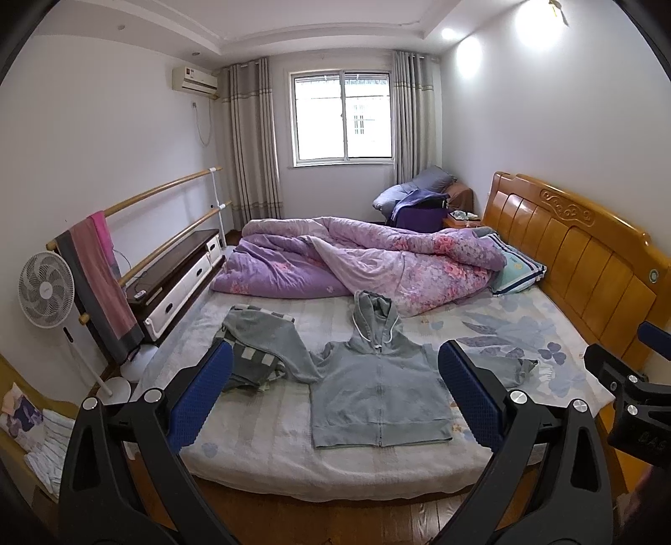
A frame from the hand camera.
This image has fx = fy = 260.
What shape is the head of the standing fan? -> Round.
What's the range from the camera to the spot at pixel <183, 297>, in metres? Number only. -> 1.98
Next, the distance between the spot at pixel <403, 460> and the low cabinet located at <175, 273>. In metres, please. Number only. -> 2.19
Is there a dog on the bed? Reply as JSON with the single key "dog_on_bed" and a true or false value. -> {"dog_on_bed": false}
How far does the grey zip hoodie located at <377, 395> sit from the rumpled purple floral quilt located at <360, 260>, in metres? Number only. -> 0.77
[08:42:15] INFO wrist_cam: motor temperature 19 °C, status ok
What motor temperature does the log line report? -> The log line reports a motor temperature of 19 °C.
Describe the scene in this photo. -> A bedroom with white walls is seen past the dark jaws of two grippers. A grey hooded top is laid out on a large bed with a wooden headboard, and a rumpled floral quilt lies behind it. A window with curtains is at the back, and a fan, a drying rail and a low cabinet are along the left side.
